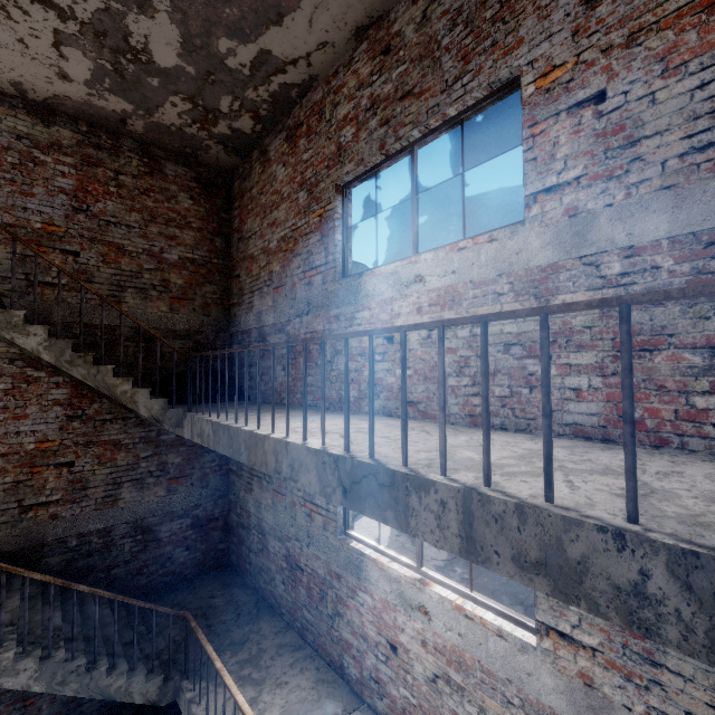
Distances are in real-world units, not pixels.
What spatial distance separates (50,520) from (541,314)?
7576 mm

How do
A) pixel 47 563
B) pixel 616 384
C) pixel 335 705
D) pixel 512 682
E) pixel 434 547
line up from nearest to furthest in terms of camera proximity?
1. pixel 616 384
2. pixel 512 682
3. pixel 335 705
4. pixel 47 563
5. pixel 434 547

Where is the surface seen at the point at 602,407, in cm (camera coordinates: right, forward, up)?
(178, 259, -36)

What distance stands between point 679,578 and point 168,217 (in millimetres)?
8278

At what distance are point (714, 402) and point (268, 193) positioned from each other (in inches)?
262

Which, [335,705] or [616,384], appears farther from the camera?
[335,705]

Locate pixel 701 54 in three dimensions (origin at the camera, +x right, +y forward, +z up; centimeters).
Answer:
(215, 224, 190)

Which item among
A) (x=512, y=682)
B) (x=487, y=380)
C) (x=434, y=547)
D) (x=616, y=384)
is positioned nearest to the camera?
(x=487, y=380)

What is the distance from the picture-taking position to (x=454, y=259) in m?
3.56

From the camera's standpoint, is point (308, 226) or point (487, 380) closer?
point (487, 380)

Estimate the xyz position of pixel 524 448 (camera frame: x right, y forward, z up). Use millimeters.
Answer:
(1146, 2453, -625)

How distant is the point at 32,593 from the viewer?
4.84m

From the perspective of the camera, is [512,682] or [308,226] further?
[308,226]

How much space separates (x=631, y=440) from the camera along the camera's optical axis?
124 cm

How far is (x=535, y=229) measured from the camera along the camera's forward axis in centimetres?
297

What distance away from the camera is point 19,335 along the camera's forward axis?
12.4 feet

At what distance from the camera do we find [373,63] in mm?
4500

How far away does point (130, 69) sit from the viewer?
5.15 m

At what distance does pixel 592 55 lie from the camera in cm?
269

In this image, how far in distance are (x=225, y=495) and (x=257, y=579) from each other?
5.91ft

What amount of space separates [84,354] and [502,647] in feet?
17.1

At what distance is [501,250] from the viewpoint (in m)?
3.19

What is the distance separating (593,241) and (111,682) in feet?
22.2
